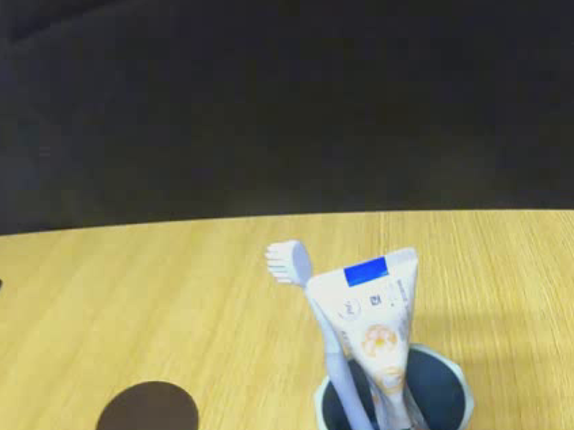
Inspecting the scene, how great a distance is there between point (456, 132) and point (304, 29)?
0.560 feet

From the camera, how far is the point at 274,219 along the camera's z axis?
0.505 meters

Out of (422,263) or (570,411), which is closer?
(570,411)

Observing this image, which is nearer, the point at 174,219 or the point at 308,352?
the point at 308,352

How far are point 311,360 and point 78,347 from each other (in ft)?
0.762

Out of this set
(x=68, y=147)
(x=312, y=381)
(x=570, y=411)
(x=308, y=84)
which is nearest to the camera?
(x=570, y=411)

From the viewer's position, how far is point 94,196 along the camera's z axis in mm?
541

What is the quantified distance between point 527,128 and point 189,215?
0.385m

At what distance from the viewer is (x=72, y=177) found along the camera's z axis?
1.723ft

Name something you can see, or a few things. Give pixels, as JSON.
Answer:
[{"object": "toothbrush", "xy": [353, 399]}]

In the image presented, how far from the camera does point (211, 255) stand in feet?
1.546

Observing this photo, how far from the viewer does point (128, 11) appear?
1.173ft

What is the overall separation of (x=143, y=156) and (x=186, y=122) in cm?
7.8

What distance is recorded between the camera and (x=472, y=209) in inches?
17.62

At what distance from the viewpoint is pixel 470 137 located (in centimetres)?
39.3

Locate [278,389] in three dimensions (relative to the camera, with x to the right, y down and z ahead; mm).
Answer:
(-6, 144, 305)

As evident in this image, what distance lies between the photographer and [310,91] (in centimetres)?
39.5

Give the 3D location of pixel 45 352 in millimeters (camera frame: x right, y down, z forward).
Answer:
(-247, 144, 386)
